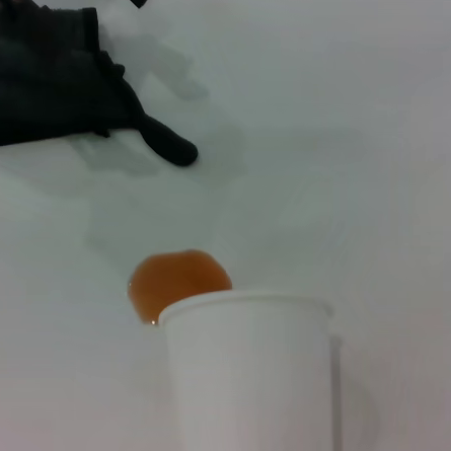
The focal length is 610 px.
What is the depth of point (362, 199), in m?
0.331
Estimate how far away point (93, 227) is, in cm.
32.0
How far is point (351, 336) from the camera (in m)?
0.291
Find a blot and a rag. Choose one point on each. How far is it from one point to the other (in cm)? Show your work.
Blot: at (179, 281), depth ≈ 30.2 cm
Rag: at (38, 86), depth ≈ 34.5 cm
Difference in the image plane ≈ 13.1 cm
Depth difference = 34.5 − 30.2 = 4.3 cm
Distance = √(difference in the image plane² + depth difference²) = √(13.1² + 4.3²) = 13.8 cm
